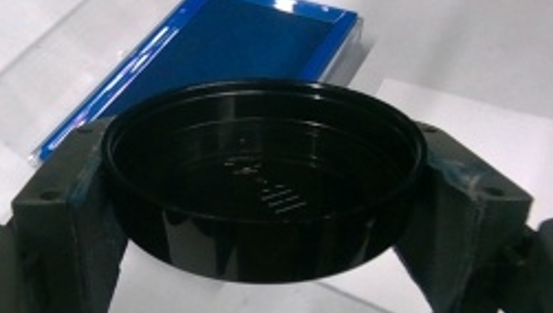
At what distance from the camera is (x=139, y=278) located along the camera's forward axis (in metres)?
0.166

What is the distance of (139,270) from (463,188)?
4.94 inches

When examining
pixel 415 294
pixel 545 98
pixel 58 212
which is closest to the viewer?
pixel 58 212

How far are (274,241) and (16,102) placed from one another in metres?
0.207

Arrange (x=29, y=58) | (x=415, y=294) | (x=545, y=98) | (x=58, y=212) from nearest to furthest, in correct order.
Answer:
1. (x=58, y=212)
2. (x=415, y=294)
3. (x=545, y=98)
4. (x=29, y=58)

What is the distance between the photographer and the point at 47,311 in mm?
72

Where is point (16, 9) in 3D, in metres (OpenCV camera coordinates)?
(-0.154, -0.087, 0.271)

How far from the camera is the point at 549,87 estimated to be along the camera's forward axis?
0.219 m

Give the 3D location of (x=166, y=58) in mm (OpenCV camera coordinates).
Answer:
(-51, -45, 218)

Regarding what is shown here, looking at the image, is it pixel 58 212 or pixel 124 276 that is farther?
pixel 124 276

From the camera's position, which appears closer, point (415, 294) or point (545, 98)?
point (415, 294)

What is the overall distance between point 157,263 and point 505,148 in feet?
0.469

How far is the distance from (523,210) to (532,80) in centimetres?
16.8

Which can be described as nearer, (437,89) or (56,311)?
(56,311)

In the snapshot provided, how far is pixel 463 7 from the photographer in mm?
255

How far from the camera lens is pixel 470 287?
7.8 centimetres

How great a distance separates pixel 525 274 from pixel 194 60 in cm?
17.1

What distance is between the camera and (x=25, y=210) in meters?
0.068

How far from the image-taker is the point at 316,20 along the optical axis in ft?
0.754

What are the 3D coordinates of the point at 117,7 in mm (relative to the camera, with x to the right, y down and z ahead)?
(-92, -85, 271)

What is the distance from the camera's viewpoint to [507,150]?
19.8cm

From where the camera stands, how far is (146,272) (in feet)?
0.550

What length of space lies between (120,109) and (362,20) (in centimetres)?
11.9
